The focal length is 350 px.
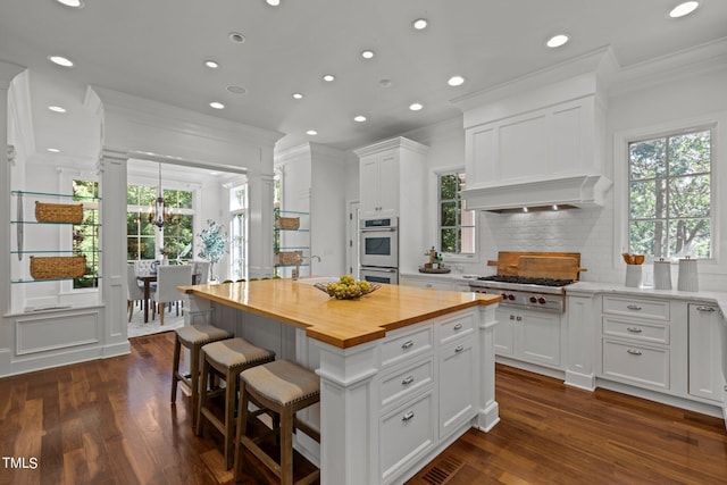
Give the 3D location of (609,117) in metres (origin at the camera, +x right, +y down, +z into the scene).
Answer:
(2.54, -1.29, 3.59)

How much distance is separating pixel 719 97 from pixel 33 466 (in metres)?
5.76

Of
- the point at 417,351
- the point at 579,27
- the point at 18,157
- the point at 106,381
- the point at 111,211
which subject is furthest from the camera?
the point at 18,157

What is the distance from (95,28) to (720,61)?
5254 millimetres

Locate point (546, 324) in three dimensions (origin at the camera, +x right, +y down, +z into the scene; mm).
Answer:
(1757, 783, 3324)

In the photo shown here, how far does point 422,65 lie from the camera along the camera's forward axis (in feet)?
11.0

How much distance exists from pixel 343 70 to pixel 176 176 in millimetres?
6405

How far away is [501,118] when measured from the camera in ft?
12.4

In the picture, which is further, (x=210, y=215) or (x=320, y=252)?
(x=210, y=215)

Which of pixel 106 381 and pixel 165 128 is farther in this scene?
pixel 165 128

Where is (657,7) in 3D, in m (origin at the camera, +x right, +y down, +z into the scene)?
(2.09, -1.68, 2.47)

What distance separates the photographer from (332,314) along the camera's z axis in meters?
1.87

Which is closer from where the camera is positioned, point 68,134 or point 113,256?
point 113,256

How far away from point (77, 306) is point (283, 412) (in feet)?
12.0

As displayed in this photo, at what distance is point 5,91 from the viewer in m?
3.35

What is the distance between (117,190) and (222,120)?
161 centimetres

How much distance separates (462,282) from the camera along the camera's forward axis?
394 cm

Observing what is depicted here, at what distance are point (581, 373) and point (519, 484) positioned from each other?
170cm

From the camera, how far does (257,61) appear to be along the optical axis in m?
3.31

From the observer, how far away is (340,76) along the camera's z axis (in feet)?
11.8

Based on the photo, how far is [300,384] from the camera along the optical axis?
1.72m

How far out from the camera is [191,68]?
3412 mm

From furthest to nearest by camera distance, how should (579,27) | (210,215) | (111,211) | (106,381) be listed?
(210,215), (111,211), (106,381), (579,27)
